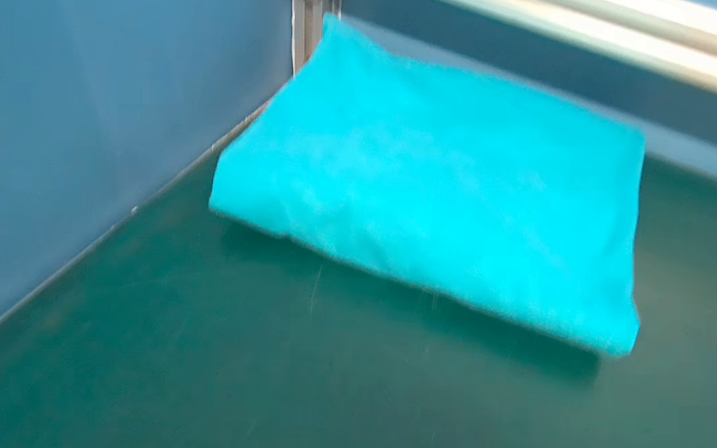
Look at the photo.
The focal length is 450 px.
Input: From this vantage point, how far off is the surface at (539, 98)? Answer in centimeters. Use a full sentence.
Output: From where the picture was taken, the surface at (539, 98) is about 32.1cm away.
Input: From this vantage point, how far off is the surface at (338, 112)? Answer in centimeters. Use a full sentence.
Output: From where the picture was taken, the surface at (338, 112) is about 27.5cm away.
Input: From this vantage point, how far off is the surface at (221, 438)? Answer in centimeters. Use a full sentence.
Output: From where the picture was taken, the surface at (221, 438) is about 17.1cm away.
Input: From this vantage point, how far off is the surface at (142, 55)? Answer in centimeters. Use a full sentence.
Output: From where the picture was taken, the surface at (142, 55) is about 28.3cm away.
